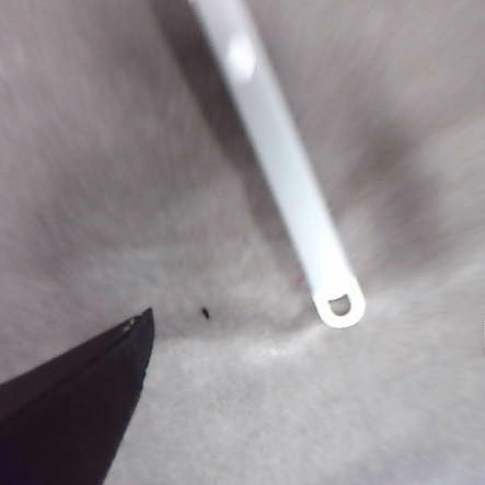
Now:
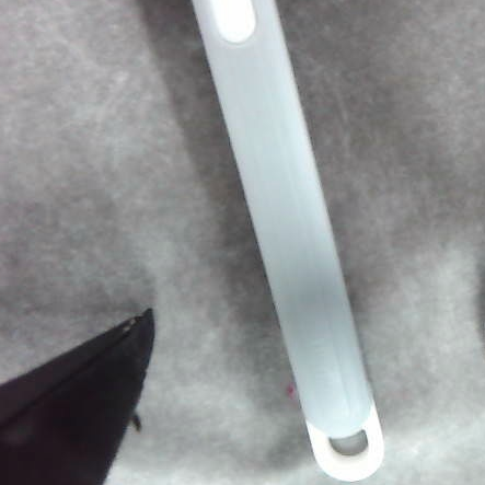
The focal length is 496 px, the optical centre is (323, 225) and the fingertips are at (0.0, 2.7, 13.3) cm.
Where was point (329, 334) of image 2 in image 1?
[321, 235]
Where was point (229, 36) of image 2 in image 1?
[241, 81]
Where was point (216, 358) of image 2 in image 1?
[252, 266]
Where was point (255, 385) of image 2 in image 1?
[278, 280]
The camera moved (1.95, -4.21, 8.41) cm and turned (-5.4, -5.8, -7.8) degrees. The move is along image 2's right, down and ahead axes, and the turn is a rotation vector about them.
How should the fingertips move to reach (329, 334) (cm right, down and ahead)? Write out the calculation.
Match in image 1: (321, 235)
Lens distortion: small
Corrected for the turn = (321, 235) rotated by (5.4, 5.8, 7.8) degrees = (373, 191)
Shift in y = 191 - 334 = -143 px
Pixels from centre = 191 - 225 = -34 px
Depth = (focal length * move down - pixels from centre * move ahead) / shift = (496 * (-4.21) - (-34) * 8.41) / (-143) = (-2088.16 - (-285.94)) / (-143) = -1802.22 / (-143) = 12.6 cm
Right of the camera = (x - centre x) * depth / focal length = (329 - 323) * 12.6 / 496 = 0.2 cm
Down from the camera = (y - centre y) * depth / focal length = (334 - 225) * 12.6 / 496 = 2.8 cm
From the fingertips = (right, down, depth) - fingertips = (0.2, 2.8, 12.6) - (0.0, 2.7, 13.3) = (0.2, 0.1, -0.7) cm
Between the fingers? yes
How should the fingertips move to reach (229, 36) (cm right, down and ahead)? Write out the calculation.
Match in image 1: (241, 81)
Lens distortion: small
Corrected for the turn = (241, 81) rotated by (5.4, 5.8, 7.8) degrees = (314, 24)
Shift in x = 314 - 229 = 85 px
Pixels from centre = 314 - 323 = -9 px
Depth = (focal length * move right - pixels from centre * move ahead) / shift = (496 * 1.95 - (-9) * 8.41) / 85 = (967.2 - (-75.69)) / 85 = 1042.89 / 85 = 12.3 cm
Right of the camera = (x - centre x) * depth / focal length = (229 - 323) * 12.3 / 496 = -2.3 cm
Down from the camera = (y - centre y) * depth / focal length = (36 - 225) * 12.3 / 496 = -4.7 cm
From the fingertips = (right, down, depth) - fingertips = (-2.3, -4.7, 12.3) - (0.0, 2.7, 13.3) = (-2.3, -7.4, -1.0) cm
Between the fingers? no
